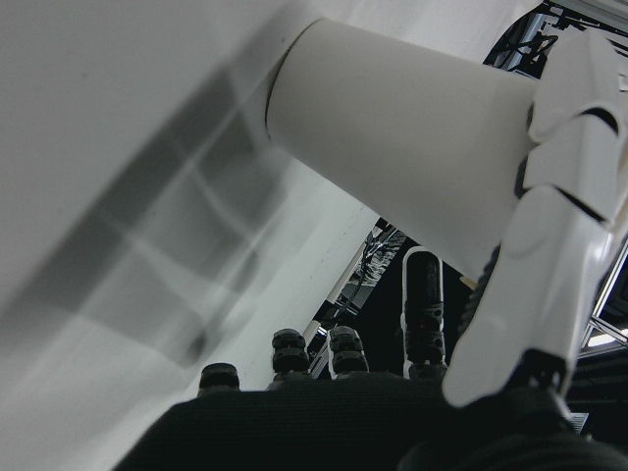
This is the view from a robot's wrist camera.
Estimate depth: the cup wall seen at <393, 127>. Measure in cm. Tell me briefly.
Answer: From the lens, the cup wall seen at <393, 127> is about 13.6 centimeters away.
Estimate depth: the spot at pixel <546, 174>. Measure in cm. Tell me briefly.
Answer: From the lens, the spot at pixel <546, 174> is about 8.4 centimeters away.
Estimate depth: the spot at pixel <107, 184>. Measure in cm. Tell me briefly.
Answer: From the lens, the spot at pixel <107, 184> is about 11.8 centimeters away.
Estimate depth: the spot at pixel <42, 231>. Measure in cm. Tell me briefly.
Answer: From the lens, the spot at pixel <42, 231> is about 10.8 centimeters away.
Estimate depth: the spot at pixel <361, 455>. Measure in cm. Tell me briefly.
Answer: From the lens, the spot at pixel <361, 455> is about 8.0 centimeters away.
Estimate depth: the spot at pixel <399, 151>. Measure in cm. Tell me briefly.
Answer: From the lens, the spot at pixel <399, 151> is about 13.6 centimeters away.
